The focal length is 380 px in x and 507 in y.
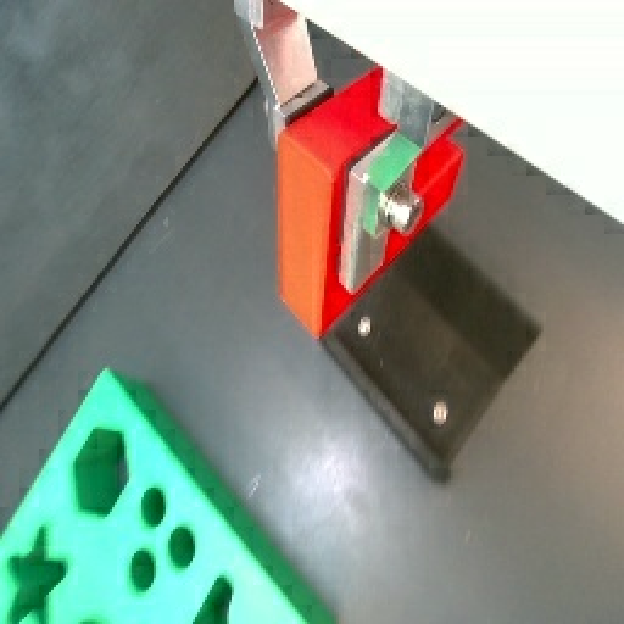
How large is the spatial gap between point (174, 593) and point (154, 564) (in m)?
0.041

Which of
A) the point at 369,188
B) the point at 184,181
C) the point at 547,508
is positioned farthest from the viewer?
the point at 184,181

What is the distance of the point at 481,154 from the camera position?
0.333 meters

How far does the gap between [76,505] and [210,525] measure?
11.3cm

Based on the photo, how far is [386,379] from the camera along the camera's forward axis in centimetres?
30.0

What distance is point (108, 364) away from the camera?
371 millimetres

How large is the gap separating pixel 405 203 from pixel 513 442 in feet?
0.750

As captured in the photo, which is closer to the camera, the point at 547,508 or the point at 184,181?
the point at 547,508

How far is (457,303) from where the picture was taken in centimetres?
29.0

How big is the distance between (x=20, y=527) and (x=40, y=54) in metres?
0.300

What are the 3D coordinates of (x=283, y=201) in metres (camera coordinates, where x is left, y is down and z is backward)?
(0.007, -0.031, -0.138)

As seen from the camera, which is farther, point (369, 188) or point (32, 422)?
point (32, 422)

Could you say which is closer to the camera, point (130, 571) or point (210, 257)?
point (130, 571)

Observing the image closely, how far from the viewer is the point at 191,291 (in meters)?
0.368

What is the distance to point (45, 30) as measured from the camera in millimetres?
331

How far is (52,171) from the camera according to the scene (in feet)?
1.165

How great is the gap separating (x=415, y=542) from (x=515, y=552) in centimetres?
6.6

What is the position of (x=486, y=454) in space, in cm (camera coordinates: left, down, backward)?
(-13.3, 7.7, -27.8)

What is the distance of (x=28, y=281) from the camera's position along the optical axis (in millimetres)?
368

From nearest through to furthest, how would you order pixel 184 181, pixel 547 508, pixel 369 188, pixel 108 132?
pixel 369 188, pixel 547 508, pixel 108 132, pixel 184 181

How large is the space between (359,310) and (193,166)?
0.709 ft

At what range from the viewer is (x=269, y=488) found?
30.8 cm

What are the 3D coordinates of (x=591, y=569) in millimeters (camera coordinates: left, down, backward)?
(-188, 125, -248)
